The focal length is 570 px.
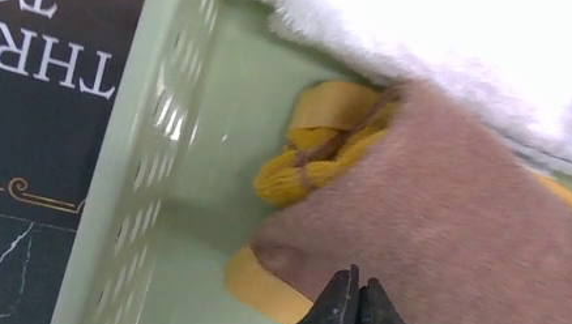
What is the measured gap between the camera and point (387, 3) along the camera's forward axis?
0.150 m

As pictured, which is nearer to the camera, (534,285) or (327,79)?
(534,285)

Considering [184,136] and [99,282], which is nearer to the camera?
[99,282]

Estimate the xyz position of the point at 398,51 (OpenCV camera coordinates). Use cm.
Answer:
(3.2, -3.1, 15.9)

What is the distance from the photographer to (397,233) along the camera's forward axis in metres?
0.139

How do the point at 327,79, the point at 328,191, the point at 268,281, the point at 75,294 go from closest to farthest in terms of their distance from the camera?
the point at 75,294 → the point at 328,191 → the point at 268,281 → the point at 327,79

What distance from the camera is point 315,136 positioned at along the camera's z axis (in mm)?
182

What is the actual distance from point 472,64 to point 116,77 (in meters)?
0.109

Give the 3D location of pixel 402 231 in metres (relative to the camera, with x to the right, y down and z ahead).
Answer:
(0.030, 0.018, 0.139)

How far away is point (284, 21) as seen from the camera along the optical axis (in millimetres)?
170

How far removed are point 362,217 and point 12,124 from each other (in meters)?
0.114

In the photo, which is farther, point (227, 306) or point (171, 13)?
point (227, 306)

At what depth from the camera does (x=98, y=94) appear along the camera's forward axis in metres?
0.188

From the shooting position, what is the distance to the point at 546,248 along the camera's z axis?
0.471 ft

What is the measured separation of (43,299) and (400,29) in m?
0.144

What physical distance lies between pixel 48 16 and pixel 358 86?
3.78 inches

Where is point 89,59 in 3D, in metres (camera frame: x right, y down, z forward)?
(-0.060, -0.031, 0.188)

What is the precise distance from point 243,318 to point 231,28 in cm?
10.0

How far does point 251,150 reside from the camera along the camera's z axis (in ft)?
0.650

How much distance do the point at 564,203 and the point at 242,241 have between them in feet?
0.352

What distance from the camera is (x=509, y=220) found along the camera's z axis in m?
0.142

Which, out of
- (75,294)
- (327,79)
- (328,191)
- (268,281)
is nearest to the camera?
(75,294)

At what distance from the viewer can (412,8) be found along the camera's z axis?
15.0cm
